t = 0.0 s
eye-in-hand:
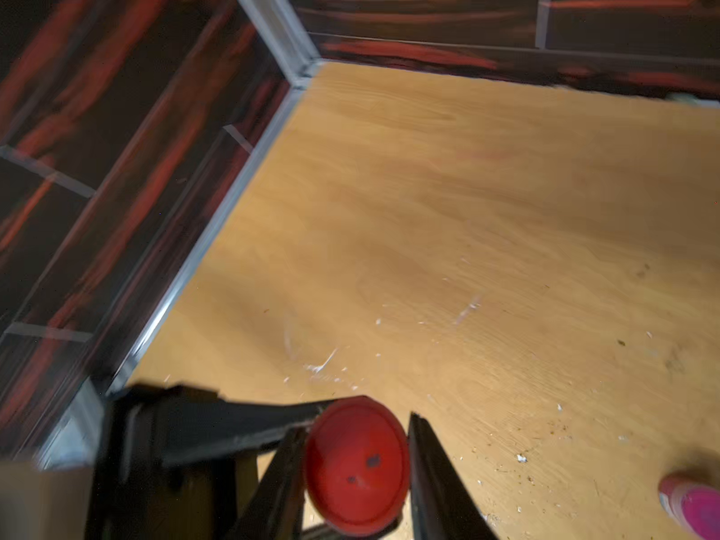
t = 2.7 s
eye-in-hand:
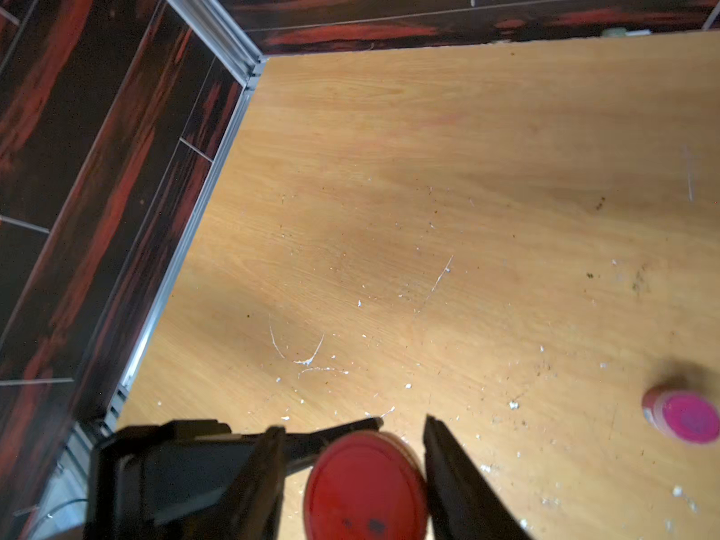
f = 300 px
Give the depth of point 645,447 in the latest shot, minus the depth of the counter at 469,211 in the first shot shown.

-12 cm

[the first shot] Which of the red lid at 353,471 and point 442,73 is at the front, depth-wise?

the red lid at 353,471

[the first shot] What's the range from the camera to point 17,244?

43 cm

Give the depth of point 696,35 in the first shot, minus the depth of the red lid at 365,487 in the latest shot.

20 cm

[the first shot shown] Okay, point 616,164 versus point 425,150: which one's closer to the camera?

point 616,164

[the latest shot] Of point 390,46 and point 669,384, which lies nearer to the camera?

point 669,384

